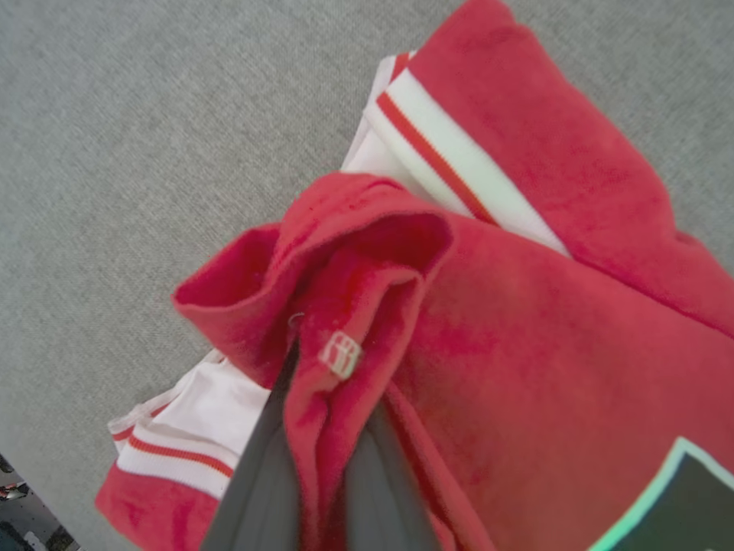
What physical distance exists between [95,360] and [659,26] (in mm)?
217

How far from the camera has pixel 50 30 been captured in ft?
0.489

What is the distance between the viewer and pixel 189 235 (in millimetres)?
134

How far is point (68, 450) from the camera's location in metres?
0.139

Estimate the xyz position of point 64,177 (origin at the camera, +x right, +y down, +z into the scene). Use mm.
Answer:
(-127, -42, 145)

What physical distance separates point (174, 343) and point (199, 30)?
116mm

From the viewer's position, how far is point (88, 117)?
5.67 inches

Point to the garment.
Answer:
[519, 307]

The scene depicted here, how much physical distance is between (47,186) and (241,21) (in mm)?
106

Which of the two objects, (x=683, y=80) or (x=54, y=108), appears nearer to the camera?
(x=683, y=80)

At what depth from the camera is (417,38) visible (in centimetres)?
12.6

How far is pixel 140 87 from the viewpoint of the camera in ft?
0.457

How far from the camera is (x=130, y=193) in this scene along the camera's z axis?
0.139m

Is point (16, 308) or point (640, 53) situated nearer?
point (640, 53)

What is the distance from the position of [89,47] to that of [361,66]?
0.116 metres

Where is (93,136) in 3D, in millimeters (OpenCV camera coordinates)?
(-111, -57, 143)

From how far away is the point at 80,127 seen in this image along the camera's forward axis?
0.145m
